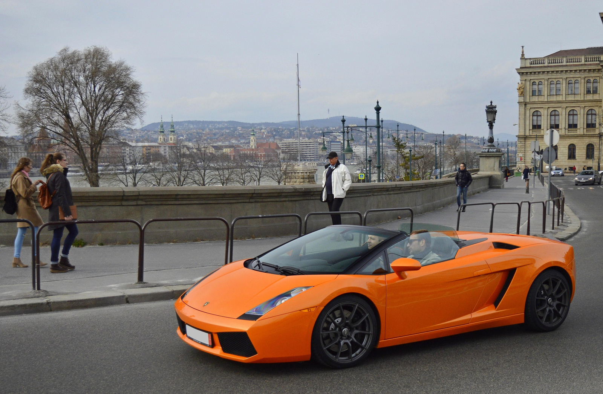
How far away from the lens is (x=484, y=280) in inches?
192

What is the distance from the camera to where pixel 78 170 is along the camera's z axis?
55.4 meters

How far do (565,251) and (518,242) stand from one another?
0.54 metres

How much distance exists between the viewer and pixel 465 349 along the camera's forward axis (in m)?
4.79

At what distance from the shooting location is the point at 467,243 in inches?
205

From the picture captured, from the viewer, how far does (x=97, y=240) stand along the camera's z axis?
10.5 m

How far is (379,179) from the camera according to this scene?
102 feet

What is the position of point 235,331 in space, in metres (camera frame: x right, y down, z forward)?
(-0.48, 0.99, 3.91)

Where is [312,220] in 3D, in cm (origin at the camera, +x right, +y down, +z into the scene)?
(27, 59, 1310)

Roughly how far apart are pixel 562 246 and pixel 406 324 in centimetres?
222

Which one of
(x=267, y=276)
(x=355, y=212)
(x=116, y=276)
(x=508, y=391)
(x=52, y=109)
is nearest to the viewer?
(x=508, y=391)

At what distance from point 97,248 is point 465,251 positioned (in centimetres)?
744

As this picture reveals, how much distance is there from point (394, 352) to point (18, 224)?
642 centimetres

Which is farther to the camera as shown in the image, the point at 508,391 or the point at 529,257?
the point at 529,257

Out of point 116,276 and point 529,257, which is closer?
point 529,257

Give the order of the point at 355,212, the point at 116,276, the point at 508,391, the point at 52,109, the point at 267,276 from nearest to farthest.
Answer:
the point at 508,391, the point at 267,276, the point at 116,276, the point at 355,212, the point at 52,109

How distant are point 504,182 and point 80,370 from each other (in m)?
55.7

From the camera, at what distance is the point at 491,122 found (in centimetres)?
3319

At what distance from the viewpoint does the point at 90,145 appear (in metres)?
53.3

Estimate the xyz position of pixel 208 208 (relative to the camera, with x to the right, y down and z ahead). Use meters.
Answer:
(-2.00, 0.26, 11.42)

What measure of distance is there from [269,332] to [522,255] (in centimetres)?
272

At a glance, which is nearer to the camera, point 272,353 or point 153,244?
point 272,353

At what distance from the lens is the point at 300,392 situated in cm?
376
